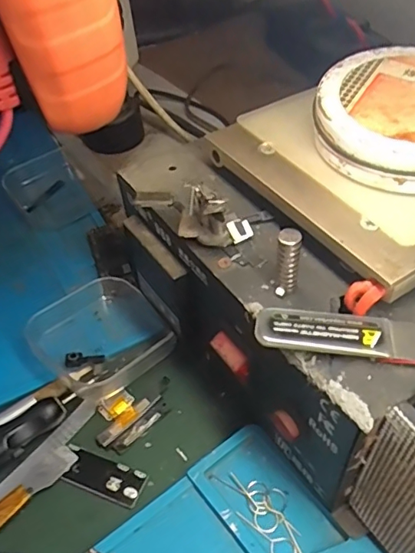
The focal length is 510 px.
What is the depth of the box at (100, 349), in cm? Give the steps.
Endpoints: (45, 366), (143, 294)
Real span: about 6.5 cm
Span in the image = sqrt((143 - 45)^2 + (366 - 294)^2) = 122 px
Distance from the camera = focal length * real span / span in the image = 510 * 6.5 / 122 = 27.2 cm
